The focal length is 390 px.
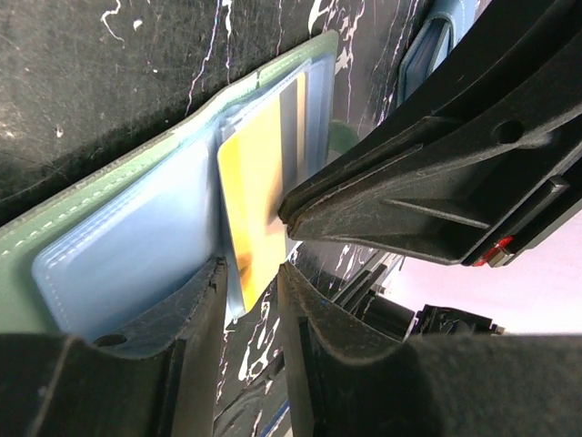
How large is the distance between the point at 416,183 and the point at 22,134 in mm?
127

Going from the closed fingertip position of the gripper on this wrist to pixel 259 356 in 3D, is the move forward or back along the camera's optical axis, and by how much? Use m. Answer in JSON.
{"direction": "forward", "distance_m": 0.091}

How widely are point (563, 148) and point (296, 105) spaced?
0.094 metres

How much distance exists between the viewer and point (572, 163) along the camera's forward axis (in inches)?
6.01

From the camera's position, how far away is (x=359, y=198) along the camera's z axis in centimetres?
14.7

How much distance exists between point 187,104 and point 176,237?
0.126 ft

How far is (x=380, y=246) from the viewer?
0.559 ft

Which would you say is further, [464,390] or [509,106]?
[509,106]

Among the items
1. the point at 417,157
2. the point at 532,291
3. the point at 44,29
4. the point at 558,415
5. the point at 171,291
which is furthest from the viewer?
the point at 532,291

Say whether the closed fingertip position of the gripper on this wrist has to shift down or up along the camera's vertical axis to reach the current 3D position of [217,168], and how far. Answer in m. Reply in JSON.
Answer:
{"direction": "up", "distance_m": 0.035}

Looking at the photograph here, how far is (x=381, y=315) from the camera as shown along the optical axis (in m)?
0.471

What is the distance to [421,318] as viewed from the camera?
47.4cm

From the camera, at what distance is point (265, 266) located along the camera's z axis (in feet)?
0.553

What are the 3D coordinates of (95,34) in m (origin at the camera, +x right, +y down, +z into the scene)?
(-0.039, -0.037, 0.075)

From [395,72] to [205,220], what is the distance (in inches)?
8.01

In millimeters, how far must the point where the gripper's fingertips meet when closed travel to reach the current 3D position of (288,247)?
43

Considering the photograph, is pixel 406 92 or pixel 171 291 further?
pixel 406 92

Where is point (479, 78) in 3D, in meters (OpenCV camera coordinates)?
(0.066, -0.049, 0.144)

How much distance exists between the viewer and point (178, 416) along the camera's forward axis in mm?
65

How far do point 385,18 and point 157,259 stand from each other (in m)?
0.188

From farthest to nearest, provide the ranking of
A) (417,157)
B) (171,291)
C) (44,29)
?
(417,157) → (171,291) → (44,29)

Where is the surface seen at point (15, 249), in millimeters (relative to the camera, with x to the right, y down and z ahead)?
(-54, 6, 72)

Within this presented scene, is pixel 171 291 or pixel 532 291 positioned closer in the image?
pixel 171 291

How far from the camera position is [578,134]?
13.9 cm

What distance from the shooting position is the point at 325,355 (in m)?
0.061

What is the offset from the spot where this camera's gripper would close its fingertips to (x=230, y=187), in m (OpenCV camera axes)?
(-0.004, -0.029, -0.022)

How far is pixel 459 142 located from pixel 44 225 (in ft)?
0.425
